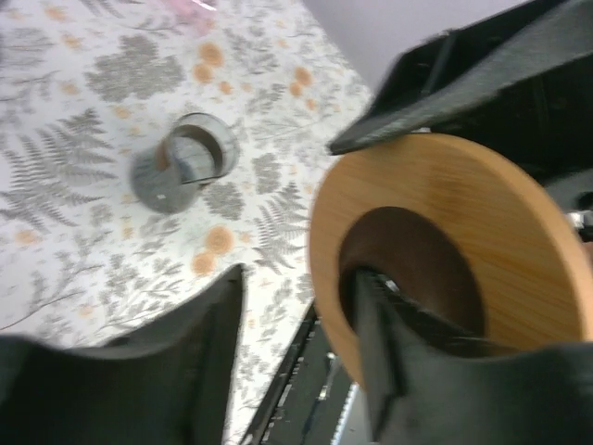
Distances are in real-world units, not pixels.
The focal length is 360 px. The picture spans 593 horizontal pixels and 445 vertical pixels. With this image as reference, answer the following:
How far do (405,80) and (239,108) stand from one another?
0.449m

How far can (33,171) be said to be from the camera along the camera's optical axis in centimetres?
38.3

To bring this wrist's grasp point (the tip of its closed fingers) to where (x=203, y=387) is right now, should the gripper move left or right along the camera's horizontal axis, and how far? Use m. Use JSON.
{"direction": "left", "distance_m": 0.021}

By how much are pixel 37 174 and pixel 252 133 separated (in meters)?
0.292

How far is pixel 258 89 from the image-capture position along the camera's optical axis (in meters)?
0.598

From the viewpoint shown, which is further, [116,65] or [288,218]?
[288,218]

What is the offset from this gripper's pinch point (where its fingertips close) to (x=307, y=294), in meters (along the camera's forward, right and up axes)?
(0.426, 0.010, -0.092)

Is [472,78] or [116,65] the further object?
[116,65]

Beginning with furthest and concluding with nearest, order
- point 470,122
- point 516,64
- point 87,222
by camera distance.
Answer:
1. point 87,222
2. point 470,122
3. point 516,64

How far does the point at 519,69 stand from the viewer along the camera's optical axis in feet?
0.379

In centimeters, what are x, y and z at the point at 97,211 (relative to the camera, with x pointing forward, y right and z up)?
(41.5, -23.5, 1.4)

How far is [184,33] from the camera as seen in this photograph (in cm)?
53.2

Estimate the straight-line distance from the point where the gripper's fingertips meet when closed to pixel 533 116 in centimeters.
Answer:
11.7

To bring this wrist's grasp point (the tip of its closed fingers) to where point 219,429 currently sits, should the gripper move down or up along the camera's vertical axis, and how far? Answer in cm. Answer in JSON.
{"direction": "down", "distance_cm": 3.8}

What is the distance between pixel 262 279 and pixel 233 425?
0.630 ft

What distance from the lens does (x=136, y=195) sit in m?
0.445

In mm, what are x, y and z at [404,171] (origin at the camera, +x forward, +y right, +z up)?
(123, 35, 18)

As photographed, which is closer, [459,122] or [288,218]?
[459,122]

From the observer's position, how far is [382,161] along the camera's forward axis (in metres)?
0.130

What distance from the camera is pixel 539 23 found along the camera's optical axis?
0.112m

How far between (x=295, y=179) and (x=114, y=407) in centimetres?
56.5

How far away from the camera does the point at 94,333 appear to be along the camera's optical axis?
389 millimetres

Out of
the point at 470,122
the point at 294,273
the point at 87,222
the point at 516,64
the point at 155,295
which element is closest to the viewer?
the point at 516,64

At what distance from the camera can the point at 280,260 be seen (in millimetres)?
557

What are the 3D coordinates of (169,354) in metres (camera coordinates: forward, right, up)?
(0.063, -0.023, -0.023)

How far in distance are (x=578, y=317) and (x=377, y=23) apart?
78.9cm

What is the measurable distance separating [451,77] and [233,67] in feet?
1.651
